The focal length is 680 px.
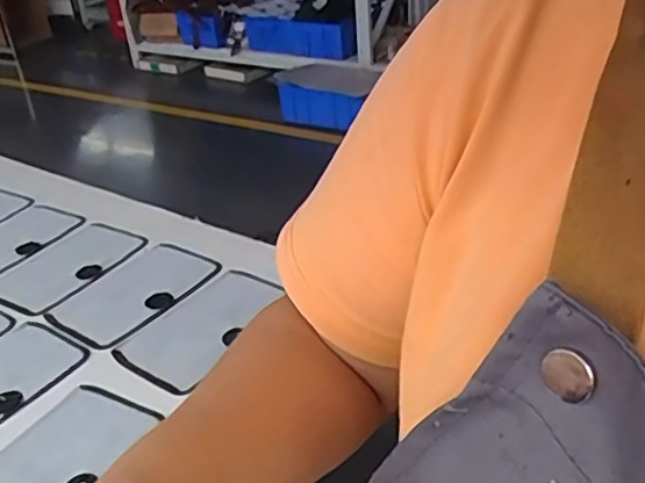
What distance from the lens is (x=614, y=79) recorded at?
19.7 centimetres

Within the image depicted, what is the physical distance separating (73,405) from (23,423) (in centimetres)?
5.5

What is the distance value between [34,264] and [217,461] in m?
0.832

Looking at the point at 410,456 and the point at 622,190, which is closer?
the point at 622,190

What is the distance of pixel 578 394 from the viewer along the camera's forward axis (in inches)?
7.24

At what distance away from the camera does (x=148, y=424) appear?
705 mm

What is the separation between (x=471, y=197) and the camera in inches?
8.99

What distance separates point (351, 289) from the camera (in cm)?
30.1

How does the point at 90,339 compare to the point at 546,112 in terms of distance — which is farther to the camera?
the point at 90,339

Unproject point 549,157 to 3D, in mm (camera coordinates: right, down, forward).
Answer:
(70, -26, 213)

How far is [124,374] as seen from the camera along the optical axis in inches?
30.45

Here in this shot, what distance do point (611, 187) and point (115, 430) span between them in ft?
2.059

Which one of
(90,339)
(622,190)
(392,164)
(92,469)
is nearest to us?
(622,190)

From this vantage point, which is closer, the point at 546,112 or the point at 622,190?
the point at 622,190

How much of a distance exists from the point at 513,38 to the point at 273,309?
212mm

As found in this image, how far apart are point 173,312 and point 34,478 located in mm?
277

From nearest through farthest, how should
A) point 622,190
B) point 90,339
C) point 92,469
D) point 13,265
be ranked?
1. point 622,190
2. point 92,469
3. point 90,339
4. point 13,265

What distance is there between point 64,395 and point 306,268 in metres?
0.547

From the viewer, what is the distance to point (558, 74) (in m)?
0.211

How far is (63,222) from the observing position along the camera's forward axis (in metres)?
1.076

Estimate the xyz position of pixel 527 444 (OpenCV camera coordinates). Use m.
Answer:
(0.057, 0.057, 0.193)

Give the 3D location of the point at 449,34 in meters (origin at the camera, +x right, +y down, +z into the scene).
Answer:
(0.045, -0.074, 0.243)

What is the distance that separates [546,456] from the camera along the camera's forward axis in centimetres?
18.8
